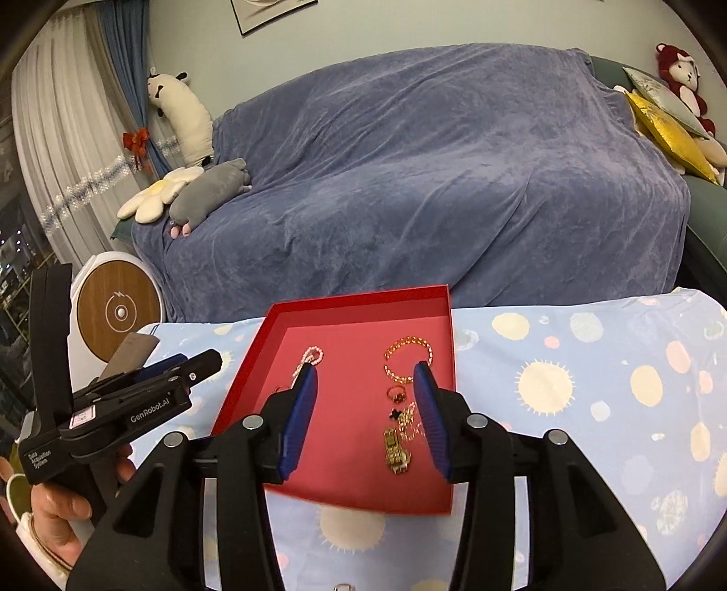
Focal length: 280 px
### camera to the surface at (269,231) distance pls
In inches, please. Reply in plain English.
From the lens, the surface at (269,231) is about 32.9 inches away.

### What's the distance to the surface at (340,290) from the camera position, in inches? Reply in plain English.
The range from the camera to the surface at (340,290) is 33.6 inches.

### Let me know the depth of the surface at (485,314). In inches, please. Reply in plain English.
The depth of the surface at (485,314) is 13.0 inches.

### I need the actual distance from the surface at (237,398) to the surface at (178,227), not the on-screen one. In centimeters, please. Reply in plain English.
The direct distance between the surface at (237,398) and the surface at (178,227) works out to 109.3 centimeters.

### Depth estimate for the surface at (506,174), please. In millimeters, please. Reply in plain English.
The surface at (506,174) has a depth from the camera of 648 millimeters.

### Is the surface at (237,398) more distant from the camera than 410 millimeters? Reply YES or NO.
NO

